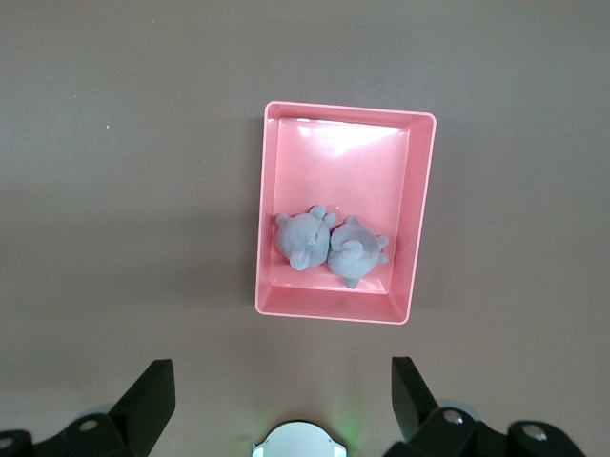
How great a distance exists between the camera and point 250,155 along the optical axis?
2.046 ft

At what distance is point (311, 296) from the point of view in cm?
64.8

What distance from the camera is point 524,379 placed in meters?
0.705

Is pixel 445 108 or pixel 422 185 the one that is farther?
pixel 445 108

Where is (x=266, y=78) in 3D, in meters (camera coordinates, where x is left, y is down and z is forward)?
(0.066, -0.245, 0.595)

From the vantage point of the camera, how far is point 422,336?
69.0cm

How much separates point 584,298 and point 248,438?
2.303ft

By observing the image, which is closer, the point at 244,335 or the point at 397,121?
the point at 397,121

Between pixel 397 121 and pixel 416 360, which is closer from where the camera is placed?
pixel 397 121

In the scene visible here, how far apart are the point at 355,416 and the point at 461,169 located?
515mm

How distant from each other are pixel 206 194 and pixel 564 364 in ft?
2.425

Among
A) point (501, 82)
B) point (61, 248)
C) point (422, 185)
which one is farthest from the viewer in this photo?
point (61, 248)

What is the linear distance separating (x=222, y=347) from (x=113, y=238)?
0.933ft

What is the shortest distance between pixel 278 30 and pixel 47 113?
41.3 centimetres

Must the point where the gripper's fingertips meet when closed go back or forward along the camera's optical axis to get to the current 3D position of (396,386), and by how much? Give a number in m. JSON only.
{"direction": "back", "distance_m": 0.024}

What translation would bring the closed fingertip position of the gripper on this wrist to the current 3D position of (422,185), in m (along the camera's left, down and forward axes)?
(-0.182, -0.126, 0.384)

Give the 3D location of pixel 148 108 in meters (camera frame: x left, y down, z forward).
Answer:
(0.265, -0.203, 0.610)

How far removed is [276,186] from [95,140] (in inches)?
12.54

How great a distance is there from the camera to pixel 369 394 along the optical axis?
0.722 meters

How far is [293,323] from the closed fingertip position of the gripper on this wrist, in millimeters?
540

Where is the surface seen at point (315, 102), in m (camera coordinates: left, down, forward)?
(-0.014, -0.209, 0.601)

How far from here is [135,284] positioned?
0.683 m

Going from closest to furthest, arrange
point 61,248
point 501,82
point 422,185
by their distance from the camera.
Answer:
point 422,185 → point 501,82 → point 61,248

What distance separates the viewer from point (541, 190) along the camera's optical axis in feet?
2.044

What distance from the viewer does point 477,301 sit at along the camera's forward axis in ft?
2.203

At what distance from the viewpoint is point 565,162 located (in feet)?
2.006

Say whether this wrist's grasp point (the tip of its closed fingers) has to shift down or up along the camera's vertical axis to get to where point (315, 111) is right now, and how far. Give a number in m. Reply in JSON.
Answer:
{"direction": "up", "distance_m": 0.240}
